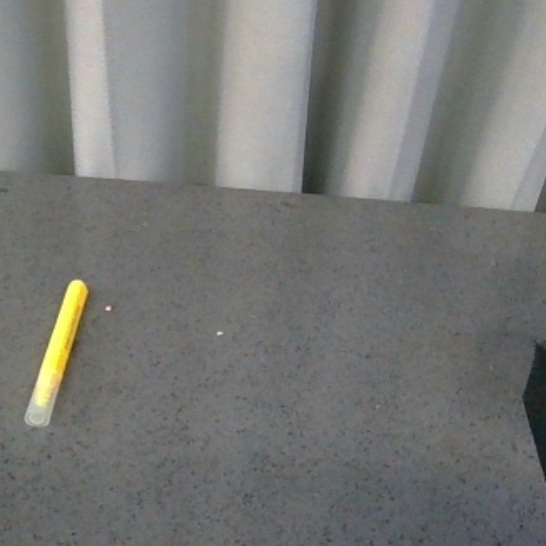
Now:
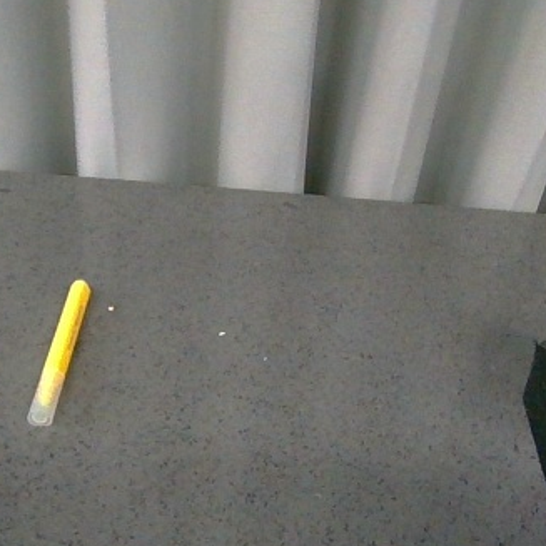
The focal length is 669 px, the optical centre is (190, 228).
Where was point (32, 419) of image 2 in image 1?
[29, 420]
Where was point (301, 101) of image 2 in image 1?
[298, 100]
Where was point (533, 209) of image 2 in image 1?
[531, 208]
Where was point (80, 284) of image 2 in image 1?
[78, 284]
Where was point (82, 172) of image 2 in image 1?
[80, 172]
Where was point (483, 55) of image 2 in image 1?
[481, 54]
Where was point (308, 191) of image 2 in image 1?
[305, 190]
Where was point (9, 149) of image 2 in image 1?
[6, 149]
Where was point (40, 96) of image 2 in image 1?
[38, 96]
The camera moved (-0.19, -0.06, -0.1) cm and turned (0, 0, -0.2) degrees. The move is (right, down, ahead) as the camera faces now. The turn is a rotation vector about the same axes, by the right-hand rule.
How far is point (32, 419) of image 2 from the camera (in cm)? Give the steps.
Match in image 1: (29, 420)
Lens distortion: small
With the camera's turn undone = (29, 420) rotated by (0, 0, 0.2) degrees = (28, 419)
Shift in x = 28 − 32 = -4 px, too small to triangulate
Estimated depth ≈ 40.4 cm
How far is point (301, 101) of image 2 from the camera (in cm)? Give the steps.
Match in image 1: (298, 100)
Lens distortion: small
With the camera's turn undone = (298, 100) rotated by (0, 0, 0.2) degrees = (298, 100)
Shift in x = 298 − 301 = -3 px, too small to triangulate
Estimated depth ≈ 62.0 cm
